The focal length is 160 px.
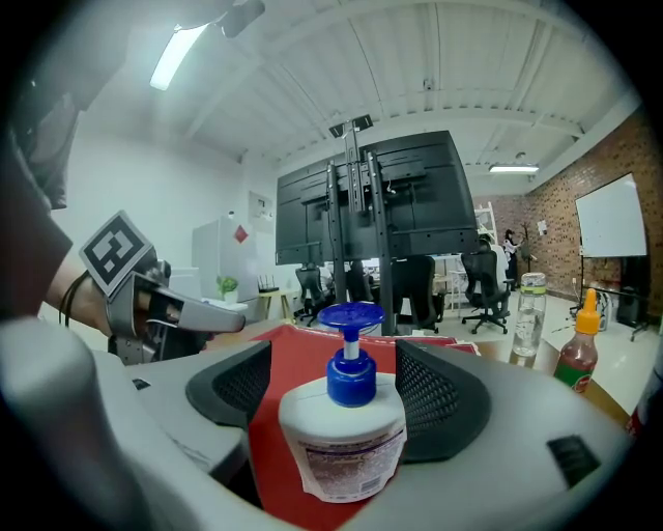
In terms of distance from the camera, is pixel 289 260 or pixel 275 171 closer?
pixel 289 260

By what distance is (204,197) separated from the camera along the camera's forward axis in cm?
170.6

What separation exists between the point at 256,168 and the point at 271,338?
2.788 meters

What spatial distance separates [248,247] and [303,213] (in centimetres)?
103.2

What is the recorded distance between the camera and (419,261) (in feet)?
4.129

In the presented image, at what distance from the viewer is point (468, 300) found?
5.711ft

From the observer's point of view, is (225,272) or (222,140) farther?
(222,140)

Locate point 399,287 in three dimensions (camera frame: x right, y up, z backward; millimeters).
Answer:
(672, -218, -1405)

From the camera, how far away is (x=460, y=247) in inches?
23.38

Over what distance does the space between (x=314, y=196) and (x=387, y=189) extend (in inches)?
16.41

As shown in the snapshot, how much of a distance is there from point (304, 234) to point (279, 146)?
2304 mm

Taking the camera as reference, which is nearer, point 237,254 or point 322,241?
point 322,241

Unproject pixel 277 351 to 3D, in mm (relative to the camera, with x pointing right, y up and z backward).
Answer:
(-149, -252, -416)

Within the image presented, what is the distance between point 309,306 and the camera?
3.132m

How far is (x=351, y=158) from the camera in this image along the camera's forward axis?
75.6 cm

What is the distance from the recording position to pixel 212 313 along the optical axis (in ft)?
0.481

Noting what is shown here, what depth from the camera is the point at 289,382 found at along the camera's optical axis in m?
0.285
